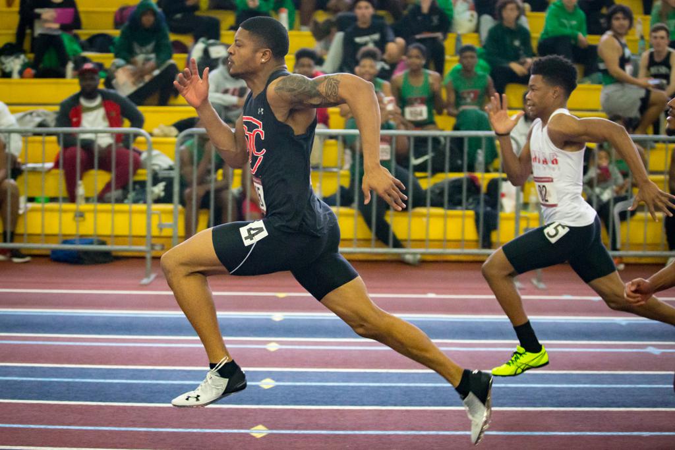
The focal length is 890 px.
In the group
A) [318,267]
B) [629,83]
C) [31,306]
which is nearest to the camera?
[318,267]

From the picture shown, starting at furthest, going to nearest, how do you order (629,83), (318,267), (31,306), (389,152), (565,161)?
1. (629,83)
2. (389,152)
3. (31,306)
4. (565,161)
5. (318,267)

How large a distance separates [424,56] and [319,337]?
517 cm

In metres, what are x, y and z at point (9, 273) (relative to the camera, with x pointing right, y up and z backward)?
(-3.39, -0.50, -9.18)

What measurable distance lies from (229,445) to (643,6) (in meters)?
12.0

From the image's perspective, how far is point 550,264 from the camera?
553 cm

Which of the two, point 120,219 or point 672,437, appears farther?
point 120,219

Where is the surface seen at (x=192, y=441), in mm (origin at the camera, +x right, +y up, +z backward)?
(-755, -1124, -4609)

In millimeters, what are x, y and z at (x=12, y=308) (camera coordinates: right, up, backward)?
(-2835, -725, -7746)

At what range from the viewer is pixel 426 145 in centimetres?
1009

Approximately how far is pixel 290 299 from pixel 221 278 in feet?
4.13

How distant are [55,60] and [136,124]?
284 cm

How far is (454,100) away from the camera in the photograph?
11.3m

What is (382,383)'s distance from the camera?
5719 millimetres

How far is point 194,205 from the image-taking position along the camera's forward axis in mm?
9086

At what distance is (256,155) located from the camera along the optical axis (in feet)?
14.1

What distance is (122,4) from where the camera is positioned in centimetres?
1430

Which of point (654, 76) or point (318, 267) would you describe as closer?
point (318, 267)

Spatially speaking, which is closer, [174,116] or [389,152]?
[389,152]

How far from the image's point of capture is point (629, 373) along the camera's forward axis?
19.9ft

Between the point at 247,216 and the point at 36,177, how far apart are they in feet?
9.40

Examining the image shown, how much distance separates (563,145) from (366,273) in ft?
13.9

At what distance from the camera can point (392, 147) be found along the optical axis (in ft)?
30.1
